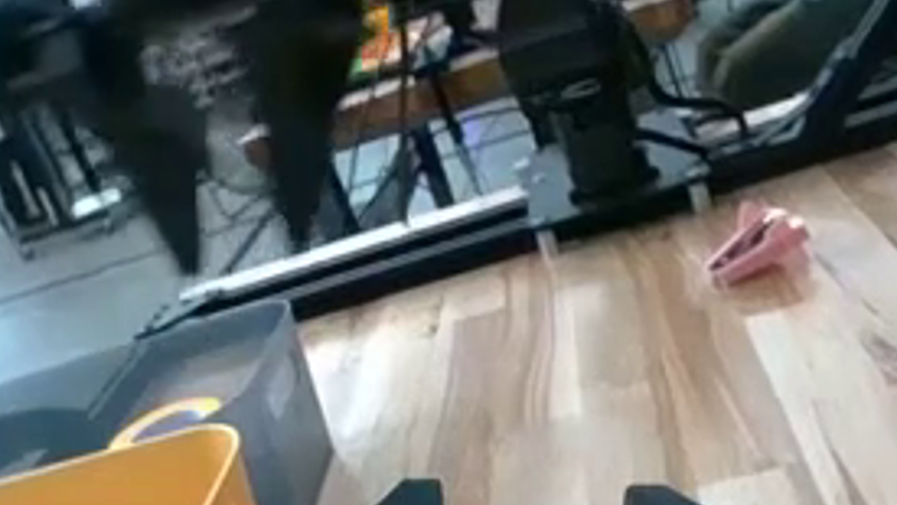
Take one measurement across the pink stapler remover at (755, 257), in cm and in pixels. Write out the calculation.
True span: about 4.7 cm
Edges: (739, 283), (783, 214)
Span in the image = sqrt((783 - 739)^2 + (283 - 214)^2) = 82 px
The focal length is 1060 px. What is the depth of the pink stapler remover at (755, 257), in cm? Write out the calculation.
Distance from the camera = focal length * true span / span in the image = 1060 * 4.7 / 82 = 60.8 cm
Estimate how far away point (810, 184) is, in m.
0.694
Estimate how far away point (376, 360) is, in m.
0.677
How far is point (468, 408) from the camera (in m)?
0.571
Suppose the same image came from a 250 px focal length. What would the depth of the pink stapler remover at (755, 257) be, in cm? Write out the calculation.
Distance from the camera = focal length * true span / span in the image = 250 * 4.7 / 82 = 14.3 cm
